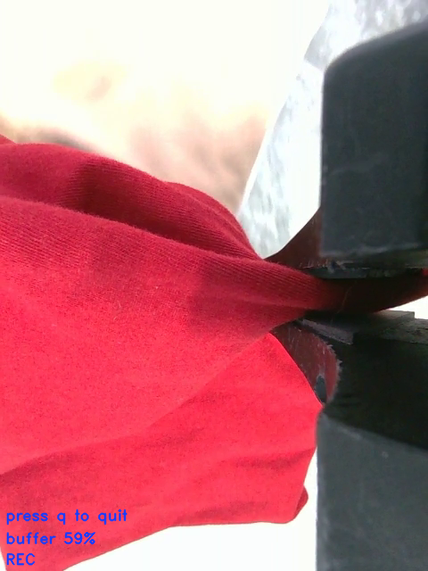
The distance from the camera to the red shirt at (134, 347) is 4.4 in.
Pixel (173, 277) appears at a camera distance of 3.7 in.
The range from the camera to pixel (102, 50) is 7.8 in.
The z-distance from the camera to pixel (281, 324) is 4.0 in.
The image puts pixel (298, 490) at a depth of 9.5 in.
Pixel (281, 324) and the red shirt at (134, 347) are 1.9 in apart.
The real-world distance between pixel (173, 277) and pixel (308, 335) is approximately 1.5 in.
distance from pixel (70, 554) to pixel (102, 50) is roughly 11.5 in
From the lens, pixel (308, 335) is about 3.3 in away.
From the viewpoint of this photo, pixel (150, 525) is 8.7 in away.
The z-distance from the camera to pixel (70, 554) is 8.1 in.
